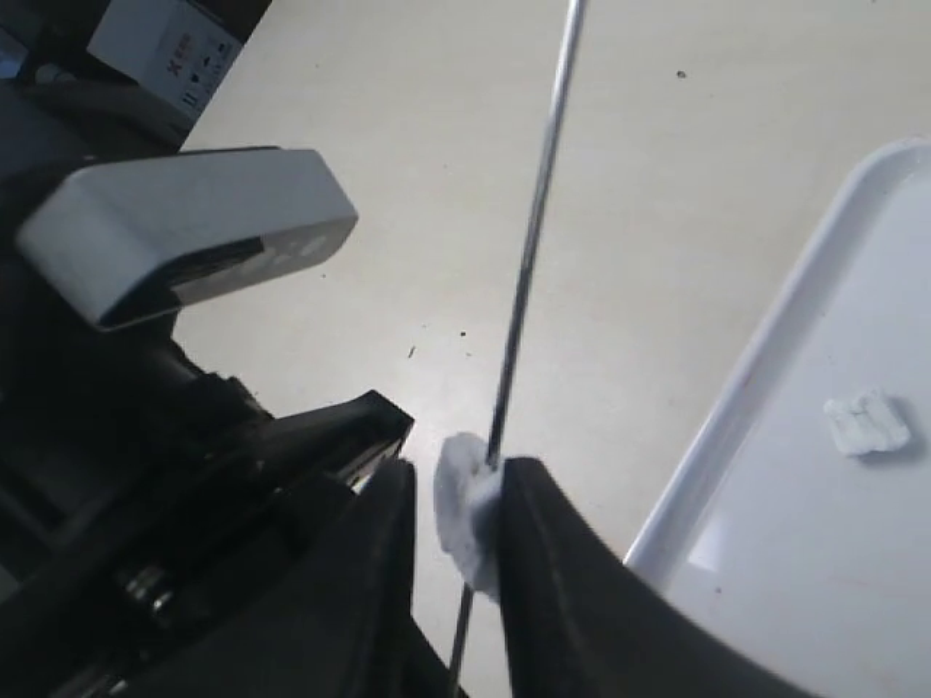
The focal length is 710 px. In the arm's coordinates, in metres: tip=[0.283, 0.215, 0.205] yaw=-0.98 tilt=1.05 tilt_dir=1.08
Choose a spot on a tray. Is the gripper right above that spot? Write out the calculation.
Tray: at (816, 553)
Where the gripper would land: (822, 634)
Error right in the image ≈ 0.004 m
Error up in the image ≈ 0.030 m
Image right, in the arm's axes = (cos(yaw), sin(yaw)) = (cos(-0.98), sin(-0.98)) = (0.557, -0.830)
Image up, in the arm's axes = (-sin(yaw), cos(yaw)) = (0.830, 0.557)
Move = error right × image right + error up × image up = 0.004 × (0.557, -0.830) + 0.030 × (0.830, 0.557) = (0.027, 0.013) m
Goal = tip + move = (0.283, 0.215) + (0.027, 0.013) = (0.310, 0.228) m
Distance to move = √(0.027² + 0.013²) = 0.030 m
Lined up (within 0.02 m)? 0.030 ≥ 0.02, so no
